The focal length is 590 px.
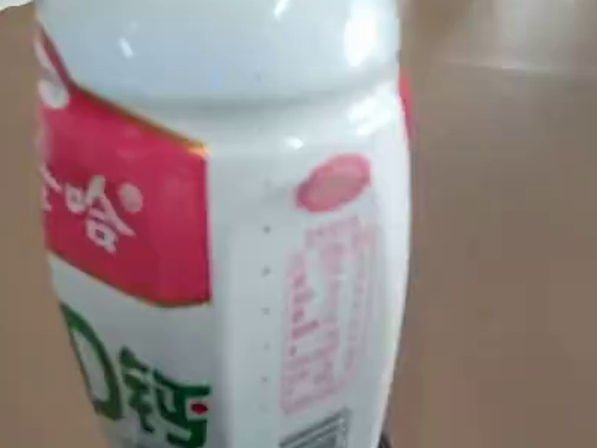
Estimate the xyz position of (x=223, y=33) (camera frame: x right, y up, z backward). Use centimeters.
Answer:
(-0.8, 2.0, -6.2)

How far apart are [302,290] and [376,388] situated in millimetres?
31

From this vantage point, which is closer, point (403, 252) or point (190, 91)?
point (190, 91)

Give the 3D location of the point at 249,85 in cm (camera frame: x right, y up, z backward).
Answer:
(-0.5, 1.5, -6.4)

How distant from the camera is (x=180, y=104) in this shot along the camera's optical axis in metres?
0.063

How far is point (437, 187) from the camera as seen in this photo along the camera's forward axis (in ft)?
1.161

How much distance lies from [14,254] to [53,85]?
252 mm

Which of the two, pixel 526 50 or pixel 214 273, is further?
pixel 526 50

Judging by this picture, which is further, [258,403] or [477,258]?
[477,258]

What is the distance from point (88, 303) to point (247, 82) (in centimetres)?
3.8

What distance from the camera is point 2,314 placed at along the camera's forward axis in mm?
257

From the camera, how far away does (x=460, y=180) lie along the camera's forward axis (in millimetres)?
363

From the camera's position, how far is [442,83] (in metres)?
0.486

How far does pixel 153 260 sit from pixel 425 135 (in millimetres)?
364

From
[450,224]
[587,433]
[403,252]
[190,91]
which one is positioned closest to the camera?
[190,91]

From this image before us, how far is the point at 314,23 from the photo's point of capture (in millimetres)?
65

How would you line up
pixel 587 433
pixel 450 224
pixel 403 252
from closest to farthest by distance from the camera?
pixel 403 252 < pixel 587 433 < pixel 450 224

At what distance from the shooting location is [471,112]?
1.455 feet

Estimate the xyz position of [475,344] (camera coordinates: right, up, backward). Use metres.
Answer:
(0.076, -0.052, -0.249)

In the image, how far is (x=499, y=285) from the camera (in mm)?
282

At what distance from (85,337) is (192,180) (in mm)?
35

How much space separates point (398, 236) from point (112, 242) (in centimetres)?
3.8

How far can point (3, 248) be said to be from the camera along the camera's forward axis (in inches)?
11.65
